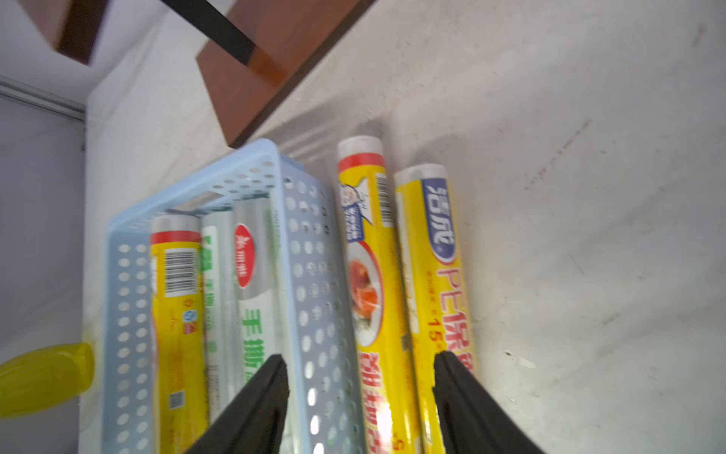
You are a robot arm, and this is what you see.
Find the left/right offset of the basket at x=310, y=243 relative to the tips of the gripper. Approximately 3.9cm left.
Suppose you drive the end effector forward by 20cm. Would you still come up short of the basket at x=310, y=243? No.
